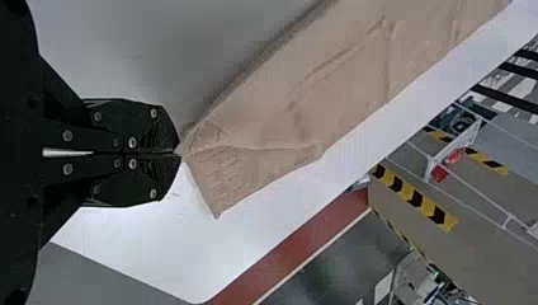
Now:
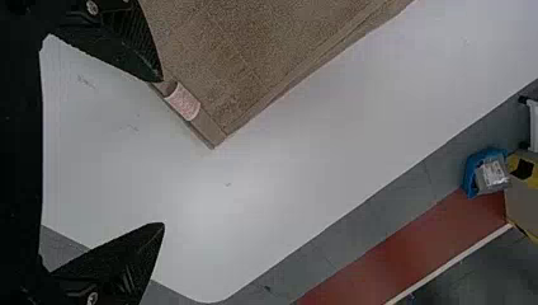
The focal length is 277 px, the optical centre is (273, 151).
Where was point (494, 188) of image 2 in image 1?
[362, 186]
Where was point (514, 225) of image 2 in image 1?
[372, 209]
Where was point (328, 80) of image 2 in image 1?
[290, 175]
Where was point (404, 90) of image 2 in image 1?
[324, 174]
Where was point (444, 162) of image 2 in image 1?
hidden
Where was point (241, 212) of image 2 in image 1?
[233, 247]
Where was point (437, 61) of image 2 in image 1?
[340, 159]
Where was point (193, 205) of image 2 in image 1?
[208, 248]
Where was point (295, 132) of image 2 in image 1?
[269, 201]
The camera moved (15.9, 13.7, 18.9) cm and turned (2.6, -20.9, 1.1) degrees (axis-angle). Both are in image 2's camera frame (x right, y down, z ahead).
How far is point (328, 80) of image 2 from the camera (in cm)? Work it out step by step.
In image 1: (290, 175)
Lens distortion: small
Corrected for the turn = (290, 175) rotated by (-2.6, 20.9, -1.1) degrees = (400, 189)
Parallax in y = 189 − 80 = 109 px
Pixels from centre = 189 − 151 = 38 px
Depth = (focal length × move down − pixels from centre × move ahead) / parallax = (277 × 13.7 − 38 × 18.9) / 109 = (3794.9 − 718.2) / 109 = 3076.7 / 109 = 28.2 cm
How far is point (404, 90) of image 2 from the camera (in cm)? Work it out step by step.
In image 1: (324, 174)
Lens distortion: small
Corrected for the turn = (324, 174) rotated by (-2.6, 20.9, -1.1) degrees = (443, 189)
Parallax in y = 189 − 90 = 99 px
Pixels from centre = 189 − 151 = 38 px
Depth = (focal length × move down − pixels from centre × move ahead) / parallax = (277 × 13.7 − 38 × 18.9) / 99 = (3794.9 − 718.2) / 99 = 3076.7 / 99 = 31.1 cm
